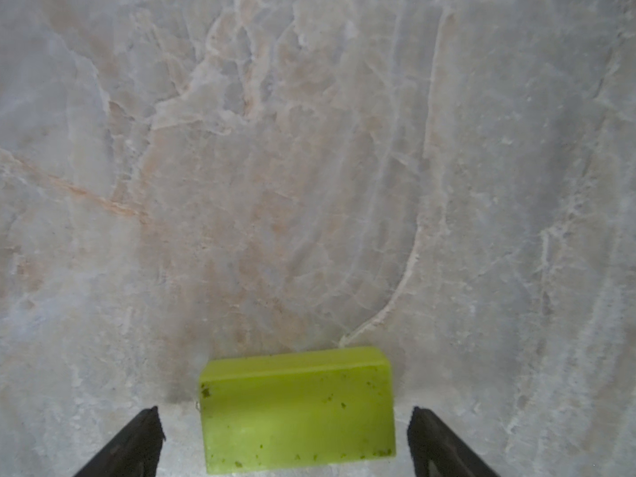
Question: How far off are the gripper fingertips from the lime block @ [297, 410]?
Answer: Something like 8 millimeters.

